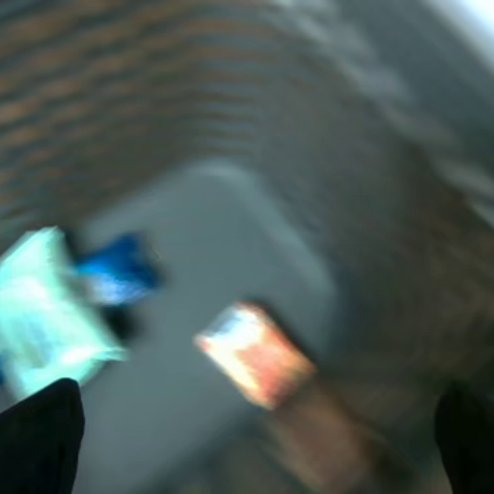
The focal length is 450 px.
- Sliding the mint-green packet near (32, 310) away from the blue packet near (118, 273)? Push it left or right, as the camera sees it?
- Left
- Suppose a toss meant for the blue packet near (118, 273) hit the mint-green packet near (32, 310) instead. Did it go wide to the left or right of the target, as seen by the camera?
- Left
